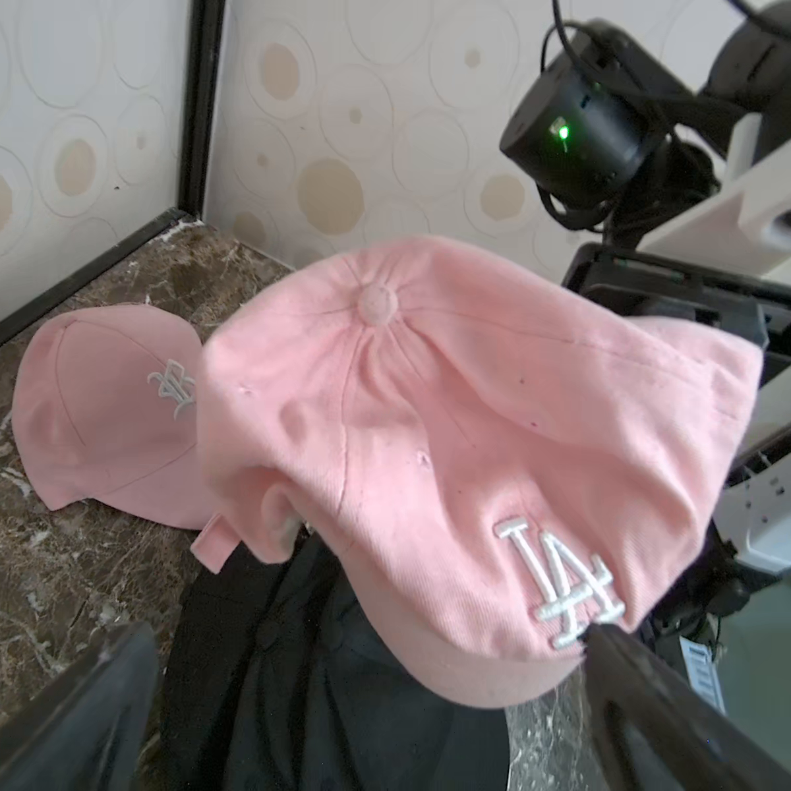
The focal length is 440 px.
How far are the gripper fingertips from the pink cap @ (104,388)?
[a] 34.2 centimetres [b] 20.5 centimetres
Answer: a
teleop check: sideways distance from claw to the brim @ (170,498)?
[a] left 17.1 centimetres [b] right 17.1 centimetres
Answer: a
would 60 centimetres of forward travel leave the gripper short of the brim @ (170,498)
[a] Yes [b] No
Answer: b
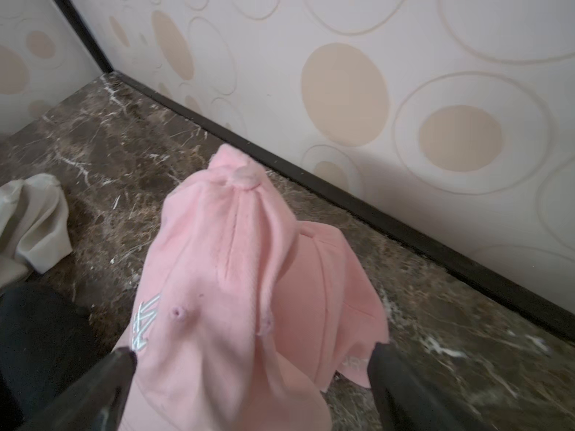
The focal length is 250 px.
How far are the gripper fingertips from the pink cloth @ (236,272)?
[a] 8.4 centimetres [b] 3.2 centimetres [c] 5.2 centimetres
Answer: b
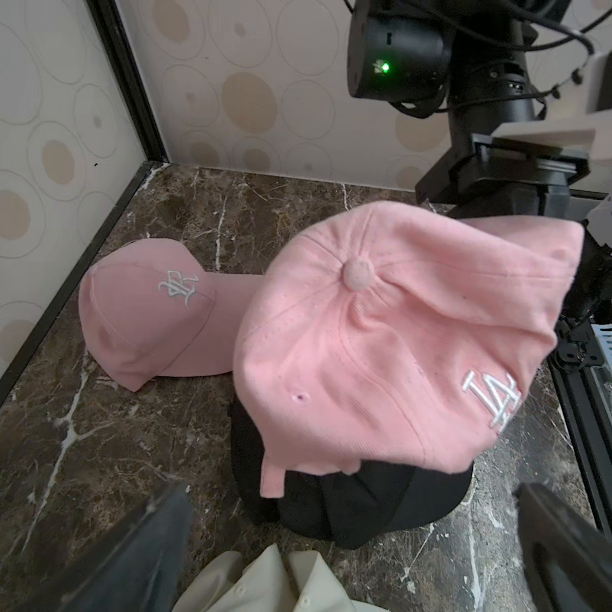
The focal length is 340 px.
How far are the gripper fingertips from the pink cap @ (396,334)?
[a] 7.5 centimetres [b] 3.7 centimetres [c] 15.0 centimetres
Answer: a
